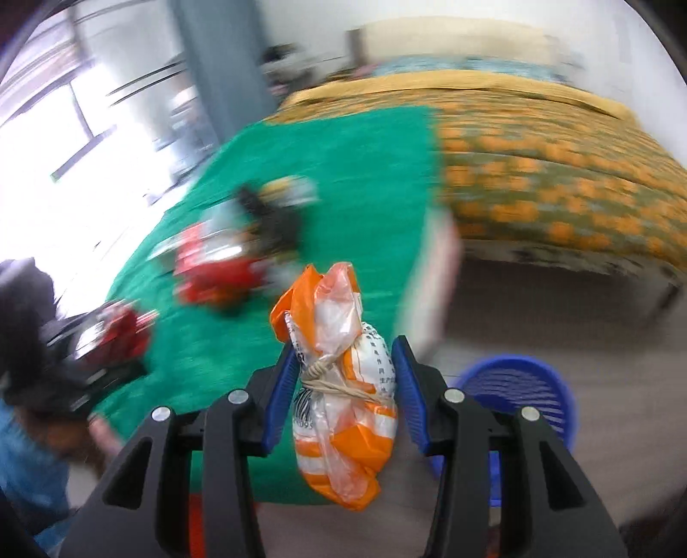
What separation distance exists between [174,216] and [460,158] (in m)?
0.663

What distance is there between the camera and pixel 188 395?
21.9cm

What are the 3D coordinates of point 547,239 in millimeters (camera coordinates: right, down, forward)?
(405, -90, 403)

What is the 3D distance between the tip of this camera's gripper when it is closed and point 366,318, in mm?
104

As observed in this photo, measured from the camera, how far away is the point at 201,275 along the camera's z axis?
242mm

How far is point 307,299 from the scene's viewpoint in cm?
11.0

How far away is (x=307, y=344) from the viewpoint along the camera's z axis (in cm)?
10.2

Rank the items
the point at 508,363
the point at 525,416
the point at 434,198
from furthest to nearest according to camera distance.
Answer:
1. the point at 508,363
2. the point at 434,198
3. the point at 525,416

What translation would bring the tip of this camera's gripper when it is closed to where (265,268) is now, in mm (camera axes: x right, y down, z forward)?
(-81, -53, 132)

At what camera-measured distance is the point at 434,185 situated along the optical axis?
0.352 m

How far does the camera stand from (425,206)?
0.319m

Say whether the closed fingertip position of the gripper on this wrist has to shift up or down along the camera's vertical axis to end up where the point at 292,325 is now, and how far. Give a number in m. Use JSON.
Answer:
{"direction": "up", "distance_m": 0.020}

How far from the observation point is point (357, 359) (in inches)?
3.92

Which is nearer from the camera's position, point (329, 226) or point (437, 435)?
point (437, 435)

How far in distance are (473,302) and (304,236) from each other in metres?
0.611

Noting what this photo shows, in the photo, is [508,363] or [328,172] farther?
[328,172]

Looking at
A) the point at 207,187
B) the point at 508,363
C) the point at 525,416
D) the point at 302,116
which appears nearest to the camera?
the point at 525,416

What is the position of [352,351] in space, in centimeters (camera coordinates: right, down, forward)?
(0.4, 2.6, 10.1)

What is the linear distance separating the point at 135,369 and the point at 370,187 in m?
0.379

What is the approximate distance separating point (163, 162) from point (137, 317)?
336.8cm

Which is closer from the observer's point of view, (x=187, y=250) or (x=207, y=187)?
(x=187, y=250)

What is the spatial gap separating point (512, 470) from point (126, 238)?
125.75 inches

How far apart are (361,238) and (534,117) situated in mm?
721

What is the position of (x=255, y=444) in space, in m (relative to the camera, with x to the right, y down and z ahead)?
(-0.025, 0.045, 0.062)

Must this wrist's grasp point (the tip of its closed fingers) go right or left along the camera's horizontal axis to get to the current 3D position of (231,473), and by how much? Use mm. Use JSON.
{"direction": "left", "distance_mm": 27}

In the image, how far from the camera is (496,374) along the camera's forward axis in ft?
1.351

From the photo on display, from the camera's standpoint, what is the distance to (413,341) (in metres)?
0.215
